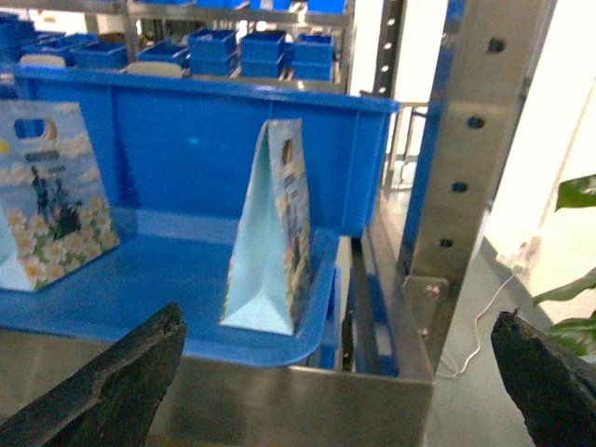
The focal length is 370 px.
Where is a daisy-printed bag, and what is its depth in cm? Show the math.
Location: (51, 196)
Opposite edges: (59, 102), (59, 278)
Span in the image = 278 - 102 = 176 px
Real span ≈ 16.5 cm
Distance from the camera = focal length × real span / span in the image = 370 × 16.5 / 176 = 34.7 cm
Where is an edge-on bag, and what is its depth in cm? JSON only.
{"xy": [275, 234], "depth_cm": 27.1}
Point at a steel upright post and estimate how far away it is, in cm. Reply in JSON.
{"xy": [475, 158], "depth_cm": 27.9}
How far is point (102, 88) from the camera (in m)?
0.427
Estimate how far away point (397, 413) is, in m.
0.220
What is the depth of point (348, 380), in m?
0.217
